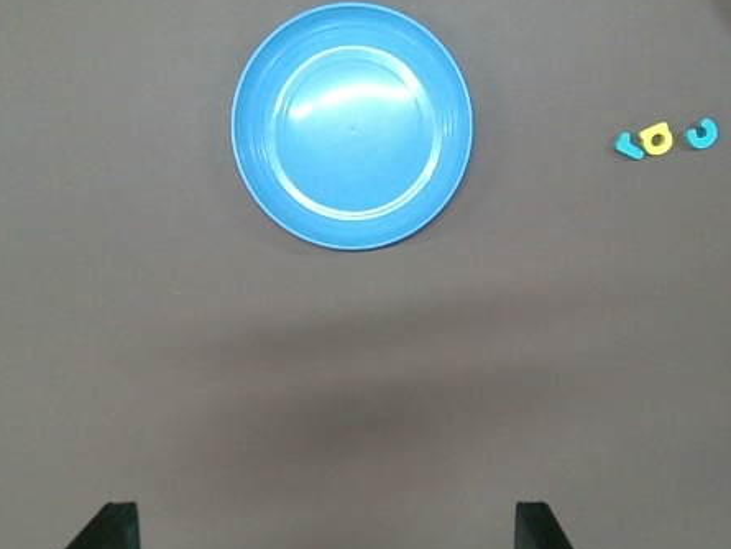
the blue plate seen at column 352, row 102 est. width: 0.198 m.
